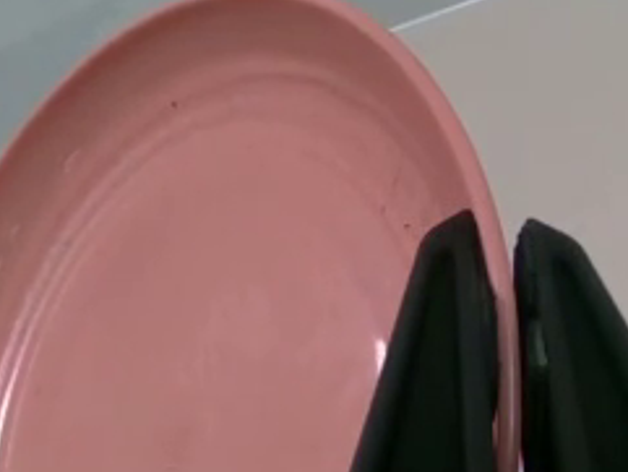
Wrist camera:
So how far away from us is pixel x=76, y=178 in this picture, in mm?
198 millimetres.
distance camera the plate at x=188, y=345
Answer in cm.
16.9 centimetres.
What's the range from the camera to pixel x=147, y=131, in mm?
189 millimetres.
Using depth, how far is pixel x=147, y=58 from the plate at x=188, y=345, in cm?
6.0 centimetres.
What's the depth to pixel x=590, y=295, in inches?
3.7 inches.
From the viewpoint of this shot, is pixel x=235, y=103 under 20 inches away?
Yep.
